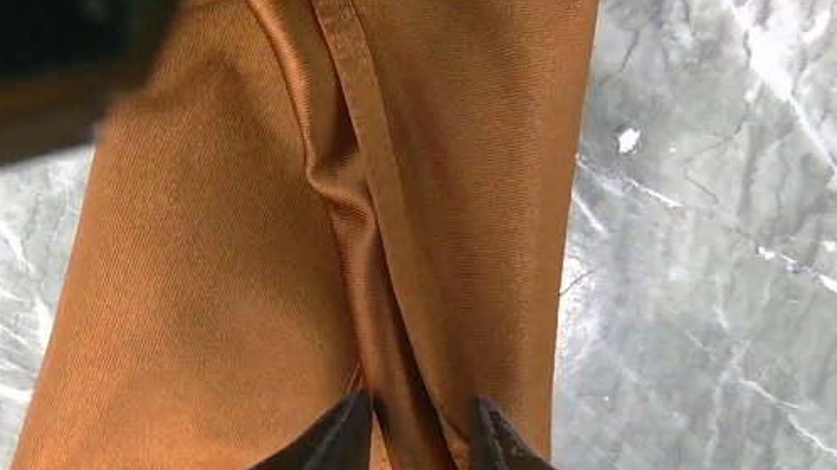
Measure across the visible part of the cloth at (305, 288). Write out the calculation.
Physical size ~ 11.3 cm
Edges: (78, 237), (553, 344)
Apparent size = sqrt((553 - 78)**2 + (344 - 237)**2) = 487 px
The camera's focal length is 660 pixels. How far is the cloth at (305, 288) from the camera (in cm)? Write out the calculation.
Distance = focal length * physical size / apparent size = 660 * 11.3 / 487 = 15.3 cm
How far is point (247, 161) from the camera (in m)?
0.15
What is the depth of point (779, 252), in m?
0.17
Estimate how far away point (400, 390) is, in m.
0.16
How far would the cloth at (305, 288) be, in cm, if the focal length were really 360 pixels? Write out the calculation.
Distance = focal length * physical size / apparent size = 360 * 11.3 / 487 = 8.4 cm
